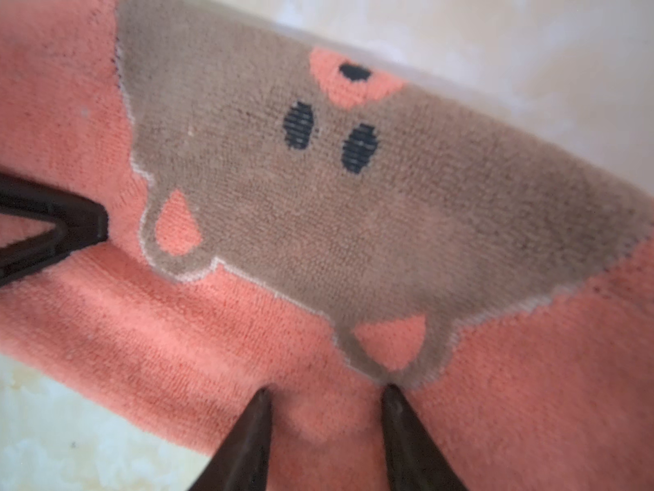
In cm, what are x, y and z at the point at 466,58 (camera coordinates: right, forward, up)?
(4.6, 9.0, 5.7)

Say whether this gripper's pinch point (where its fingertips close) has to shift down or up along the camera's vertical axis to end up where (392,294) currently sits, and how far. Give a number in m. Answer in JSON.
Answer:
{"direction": "up", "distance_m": 0.036}

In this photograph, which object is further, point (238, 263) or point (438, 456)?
point (238, 263)

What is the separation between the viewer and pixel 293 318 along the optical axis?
95 mm

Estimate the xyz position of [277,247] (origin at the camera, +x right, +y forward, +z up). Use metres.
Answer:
(-0.016, 0.092, -0.001)

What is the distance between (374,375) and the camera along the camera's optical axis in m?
0.093

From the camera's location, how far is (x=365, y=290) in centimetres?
8.9

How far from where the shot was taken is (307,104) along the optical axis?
0.087m

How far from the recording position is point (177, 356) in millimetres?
102

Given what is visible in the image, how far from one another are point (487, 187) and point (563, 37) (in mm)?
50

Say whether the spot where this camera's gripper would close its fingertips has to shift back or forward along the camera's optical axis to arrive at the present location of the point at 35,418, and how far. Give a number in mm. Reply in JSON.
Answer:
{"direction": "forward", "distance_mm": 35}

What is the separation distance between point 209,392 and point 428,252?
91mm

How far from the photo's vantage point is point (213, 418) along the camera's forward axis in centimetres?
10.3

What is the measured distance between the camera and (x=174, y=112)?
0.092m

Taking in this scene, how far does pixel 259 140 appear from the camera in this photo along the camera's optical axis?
8.8cm

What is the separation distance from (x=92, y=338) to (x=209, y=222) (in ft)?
0.221

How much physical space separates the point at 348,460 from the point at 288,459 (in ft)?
0.070

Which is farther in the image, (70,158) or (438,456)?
(70,158)

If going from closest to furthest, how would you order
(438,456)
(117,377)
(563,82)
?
(438,456) < (563,82) < (117,377)

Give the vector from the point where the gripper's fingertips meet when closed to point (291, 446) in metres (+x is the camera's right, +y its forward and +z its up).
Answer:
(-0.011, 0.003, -0.016)

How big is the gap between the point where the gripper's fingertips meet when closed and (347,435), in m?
0.014

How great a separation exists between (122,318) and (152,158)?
0.057 meters

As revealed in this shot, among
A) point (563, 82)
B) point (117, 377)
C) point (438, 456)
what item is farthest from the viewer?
point (117, 377)

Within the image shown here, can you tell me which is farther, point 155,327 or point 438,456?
point 155,327

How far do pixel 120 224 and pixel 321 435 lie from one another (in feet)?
0.338

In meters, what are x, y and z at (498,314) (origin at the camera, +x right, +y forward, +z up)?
(0.054, 0.086, -0.020)

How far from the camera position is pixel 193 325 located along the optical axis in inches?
3.92
